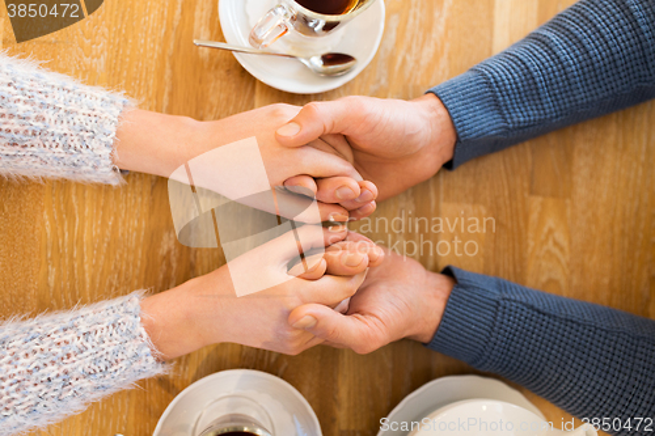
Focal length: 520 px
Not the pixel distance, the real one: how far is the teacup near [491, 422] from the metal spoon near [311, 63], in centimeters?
A string stretched from the teacup near [491, 422] to the metal spoon near [311, 63] would measure 32.3 cm.

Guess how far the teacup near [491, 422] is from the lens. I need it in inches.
The range from the camera to the teacup near [491, 422] is 15.7 in.

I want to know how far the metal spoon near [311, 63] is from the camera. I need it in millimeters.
From the lens, the metal spoon near [311, 63] is about 439 mm away.

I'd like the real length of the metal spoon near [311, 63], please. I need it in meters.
The longest visible dimension of the metal spoon near [311, 63] is 0.136 m.

